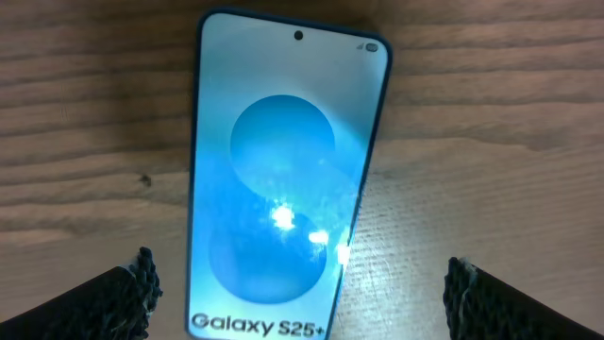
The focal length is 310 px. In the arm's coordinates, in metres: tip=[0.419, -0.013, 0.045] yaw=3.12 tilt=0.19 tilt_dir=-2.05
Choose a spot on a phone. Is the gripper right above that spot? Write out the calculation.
Phone: at (293, 75)
Where the gripper would land: (294, 218)
Error right in the picture ≈ 0.000 m
Error up in the picture ≈ 0.061 m
Picture right, in the arm's axes = (cos(yaw), sin(yaw)) = (cos(3.12), sin(3.12)) = (-1.000, 0.022)
Picture up, in the arm's axes = (-sin(yaw), cos(yaw)) = (-0.022, -1.000)
Move = error right * picture right + error up * picture up = 0.000 * (-1.000, 0.022) + 0.061 * (-0.022, -1.000) = (-0.001, -0.061) m
Goal = tip + move = (0.419, -0.013) + (-0.001, -0.061) = (0.418, -0.074) m
Length of the move = sqrt((-0.001)^2 + (-0.061)^2) = 0.061 m
Lined up (within 0.02 m)? 0.061 >= 0.02, so no
